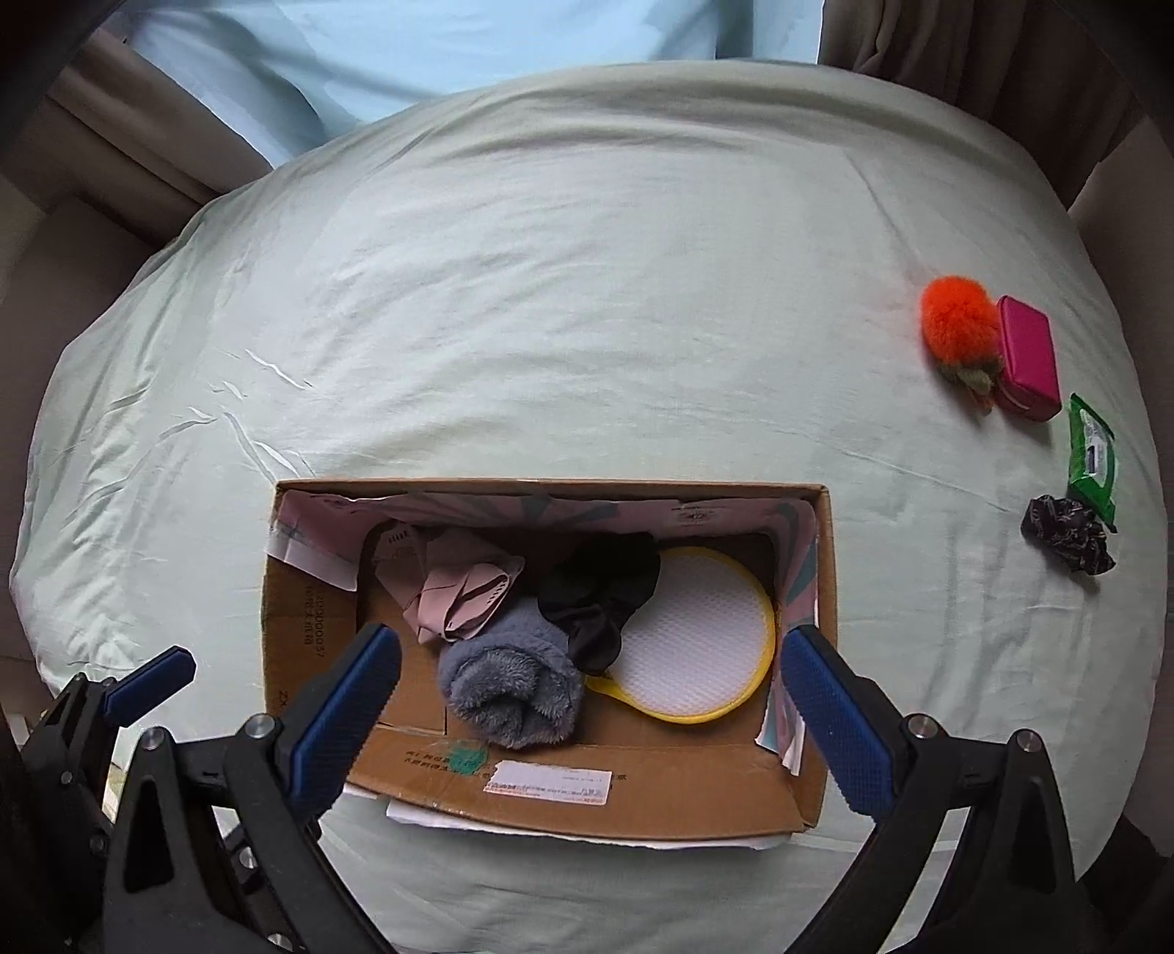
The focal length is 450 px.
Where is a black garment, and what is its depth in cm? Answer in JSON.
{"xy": [605, 581], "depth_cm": 24.6}
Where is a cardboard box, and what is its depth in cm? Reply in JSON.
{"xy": [690, 783], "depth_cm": 20.0}
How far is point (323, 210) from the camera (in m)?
0.431
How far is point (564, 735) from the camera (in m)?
0.236
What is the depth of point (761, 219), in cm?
31.0
